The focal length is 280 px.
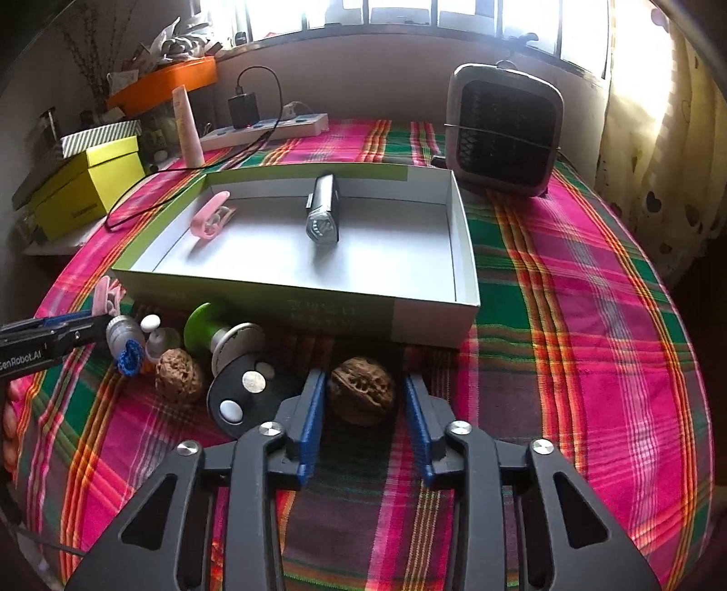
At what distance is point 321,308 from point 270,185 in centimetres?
17.2

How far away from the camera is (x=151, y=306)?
16.6 centimetres

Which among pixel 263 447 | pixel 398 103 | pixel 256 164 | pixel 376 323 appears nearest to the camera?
pixel 263 447

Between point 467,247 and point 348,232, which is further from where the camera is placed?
point 348,232

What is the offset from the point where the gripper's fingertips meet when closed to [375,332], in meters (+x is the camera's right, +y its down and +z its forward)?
(0.006, -0.023, 0.009)

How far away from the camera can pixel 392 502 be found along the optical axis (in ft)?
0.312

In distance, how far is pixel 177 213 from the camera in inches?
8.18

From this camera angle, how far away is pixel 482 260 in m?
0.185

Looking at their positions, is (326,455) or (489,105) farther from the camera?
(489,105)

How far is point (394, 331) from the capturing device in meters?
0.136

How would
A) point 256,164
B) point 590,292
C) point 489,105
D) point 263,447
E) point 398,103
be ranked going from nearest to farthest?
point 263,447 < point 590,292 < point 489,105 < point 256,164 < point 398,103

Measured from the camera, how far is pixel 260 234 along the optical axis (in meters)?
0.210

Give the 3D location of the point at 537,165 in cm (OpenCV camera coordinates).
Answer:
(17.2, -13.6, 20.8)

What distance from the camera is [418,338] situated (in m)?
0.138

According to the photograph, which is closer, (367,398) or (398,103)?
(367,398)

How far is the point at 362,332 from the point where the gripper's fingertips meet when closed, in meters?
0.025

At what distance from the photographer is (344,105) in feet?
1.628

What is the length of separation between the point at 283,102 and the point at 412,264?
58.5 centimetres

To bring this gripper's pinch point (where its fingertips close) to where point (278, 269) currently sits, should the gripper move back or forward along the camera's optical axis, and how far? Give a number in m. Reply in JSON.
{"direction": "forward", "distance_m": 0.054}

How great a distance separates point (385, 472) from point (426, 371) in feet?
0.175

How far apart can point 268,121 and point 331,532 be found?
56.7cm

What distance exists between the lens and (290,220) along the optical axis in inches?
8.64

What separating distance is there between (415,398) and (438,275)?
99 millimetres

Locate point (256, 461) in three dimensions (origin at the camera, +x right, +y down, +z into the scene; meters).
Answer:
(-0.028, 0.042, 0.063)

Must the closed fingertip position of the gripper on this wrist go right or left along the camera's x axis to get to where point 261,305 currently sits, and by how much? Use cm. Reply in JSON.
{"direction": "left", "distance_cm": 5.2}

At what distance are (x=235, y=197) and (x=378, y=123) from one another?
13.03 inches

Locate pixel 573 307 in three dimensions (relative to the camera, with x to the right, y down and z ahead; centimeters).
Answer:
(14.8, 0.2, 15.4)
